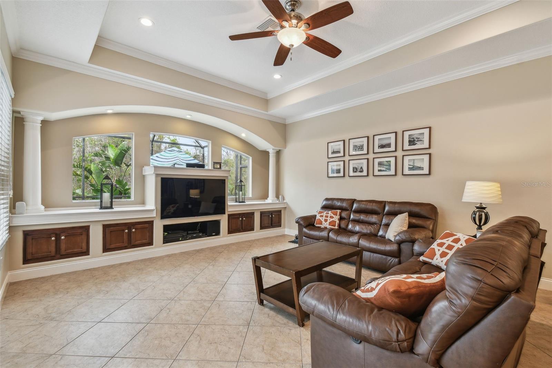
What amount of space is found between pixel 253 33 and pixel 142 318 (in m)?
3.18

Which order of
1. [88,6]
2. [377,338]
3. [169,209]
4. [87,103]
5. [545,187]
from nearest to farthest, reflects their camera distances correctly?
1. [377,338]
2. [88,6]
3. [545,187]
4. [87,103]
5. [169,209]

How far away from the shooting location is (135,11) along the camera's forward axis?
10.0 ft

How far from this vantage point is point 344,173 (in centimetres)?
536

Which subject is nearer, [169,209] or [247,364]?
[247,364]

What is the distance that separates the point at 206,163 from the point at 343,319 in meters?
5.12

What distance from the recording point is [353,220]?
4.68 meters

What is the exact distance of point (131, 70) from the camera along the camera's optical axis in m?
3.99

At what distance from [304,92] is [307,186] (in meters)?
2.16

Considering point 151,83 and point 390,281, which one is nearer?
point 390,281

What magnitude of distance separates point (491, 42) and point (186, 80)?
4.43 metres

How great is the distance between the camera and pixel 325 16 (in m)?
2.60

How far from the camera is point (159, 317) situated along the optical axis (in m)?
2.48

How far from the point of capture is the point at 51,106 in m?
3.57

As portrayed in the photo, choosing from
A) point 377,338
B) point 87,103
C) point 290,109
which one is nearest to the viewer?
point 377,338

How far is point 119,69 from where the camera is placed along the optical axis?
152 inches

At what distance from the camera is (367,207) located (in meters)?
4.59

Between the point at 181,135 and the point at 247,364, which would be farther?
the point at 181,135

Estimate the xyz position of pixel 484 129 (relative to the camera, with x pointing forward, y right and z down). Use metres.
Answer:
(3.64, 2.96, -0.78)

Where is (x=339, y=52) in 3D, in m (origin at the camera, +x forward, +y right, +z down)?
(3.20, 0.79, -1.64)

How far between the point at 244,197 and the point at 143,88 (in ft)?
10.2

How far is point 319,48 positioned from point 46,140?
4334 millimetres

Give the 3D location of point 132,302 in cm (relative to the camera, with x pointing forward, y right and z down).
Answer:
(276, -154, 128)
